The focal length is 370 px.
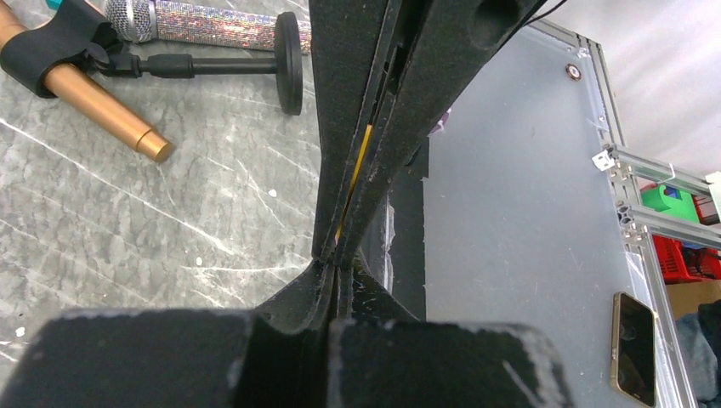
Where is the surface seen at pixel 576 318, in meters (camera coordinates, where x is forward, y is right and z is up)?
(0.514, 0.306, -0.158)

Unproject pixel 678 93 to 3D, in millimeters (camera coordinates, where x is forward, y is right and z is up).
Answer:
(1098, 964, 343)

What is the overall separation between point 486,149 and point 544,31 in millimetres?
380

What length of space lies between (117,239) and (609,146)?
772mm

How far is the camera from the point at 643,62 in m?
0.995

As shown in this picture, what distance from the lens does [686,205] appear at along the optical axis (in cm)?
71.8

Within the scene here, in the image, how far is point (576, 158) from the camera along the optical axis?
64.3 centimetres

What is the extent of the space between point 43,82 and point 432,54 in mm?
420

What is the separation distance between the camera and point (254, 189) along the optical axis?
0.409m

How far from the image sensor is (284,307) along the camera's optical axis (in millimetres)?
83

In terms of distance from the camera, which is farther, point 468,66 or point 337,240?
point 337,240

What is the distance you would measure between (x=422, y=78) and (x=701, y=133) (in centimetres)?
170.1

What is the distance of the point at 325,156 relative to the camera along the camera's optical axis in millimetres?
90

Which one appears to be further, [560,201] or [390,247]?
[560,201]

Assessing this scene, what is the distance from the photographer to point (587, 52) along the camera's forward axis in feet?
2.589

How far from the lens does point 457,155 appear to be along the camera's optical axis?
0.535m

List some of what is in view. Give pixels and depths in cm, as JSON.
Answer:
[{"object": "keys", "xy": [362, 155], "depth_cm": 8.7}]

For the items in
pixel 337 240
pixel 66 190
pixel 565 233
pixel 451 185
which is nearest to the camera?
pixel 337 240
